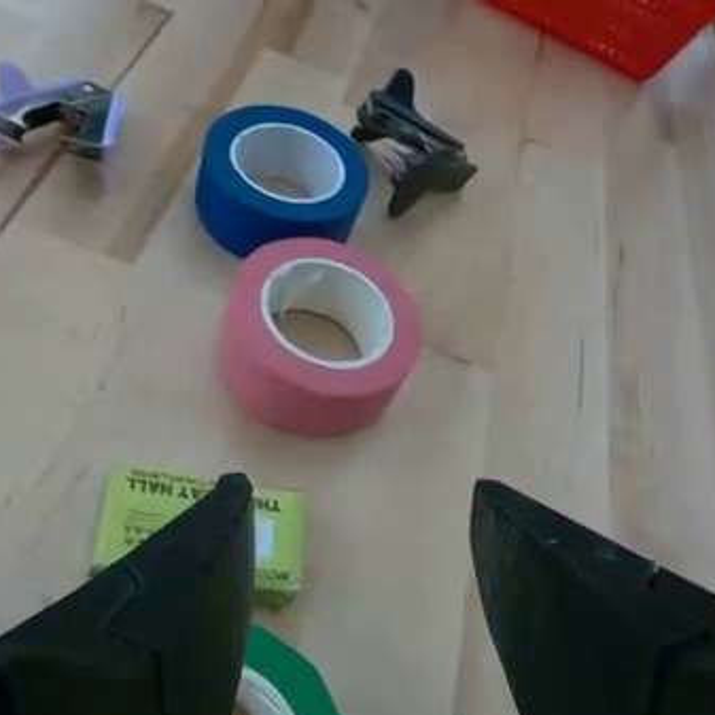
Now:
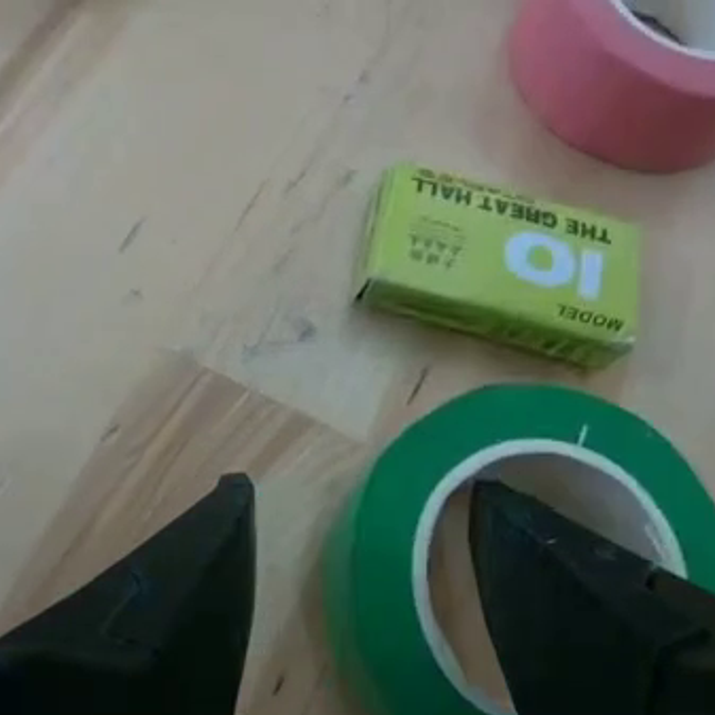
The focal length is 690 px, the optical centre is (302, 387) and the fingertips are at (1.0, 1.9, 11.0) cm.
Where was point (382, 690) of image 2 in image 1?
out of view
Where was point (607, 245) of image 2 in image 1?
[277, 513]
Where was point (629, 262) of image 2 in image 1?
[294, 524]
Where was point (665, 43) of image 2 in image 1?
[309, 359]
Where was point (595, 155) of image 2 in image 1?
[283, 430]
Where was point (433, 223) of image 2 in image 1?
[142, 514]
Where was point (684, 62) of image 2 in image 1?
[323, 373]
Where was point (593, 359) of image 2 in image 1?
[277, 601]
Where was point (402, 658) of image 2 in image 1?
out of view
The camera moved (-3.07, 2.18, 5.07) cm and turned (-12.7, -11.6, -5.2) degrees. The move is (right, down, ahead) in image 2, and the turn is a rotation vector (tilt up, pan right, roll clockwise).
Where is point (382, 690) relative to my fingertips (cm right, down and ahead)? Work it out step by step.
Same point in image 1: out of view, so can't triangulate
Estimated depth ≈ 9.9 cm
Right of the camera = (x - centre x) * depth / focal length = (382 - 302) * 9.9 / 690 = 1.1 cm
Down from the camera = (y - centre y) * depth / focal length = (690 - 387) * 9.9 / 690 = 4.3 cm
From the fingertips = (right, down, depth) - fingertips = (1.1, 4.3, 9.9) - (1.0, 1.9, 11.0) = (0.1, 2.4, -1.1) cm
If I closed now, would that point be between the fingertips? no
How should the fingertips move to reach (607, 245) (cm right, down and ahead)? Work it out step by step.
Same point in image 1: (277, 513)
Lens distortion: small
Corrected for the turn = (277, 513) rotated by (12.7, 11.6, 5.2) degrees = (413, 363)
Disparity in x = 413 - 607 = -194 px
Pixels from centre = 413 - 302 = 111 px
Depth = (focal length * move right - pixels from centre * move ahead) / disparity = (690 * (-3.07) - 111 * 5.07) / (-194) = (-2118.3 - 562.77) / (-194) = -2681.07 / (-194) = 13.8 cm
Right of the camera = (x - centre x) * depth / focal length = (607 - 302) * 13.8 / 690 = 6.1 cm
Down from the camera = (y - centre y) * depth / focal length = (245 - 387) * 13.8 / 690 = -2.8 cm
From the fingertips = (right, down, depth) - fingertips = (6.1, -2.8, 13.8) - (1.0, 1.9, 11.0) = (5.1, -4.7, 2.8) cm
If I closed now, would that point be between the fingertips? no
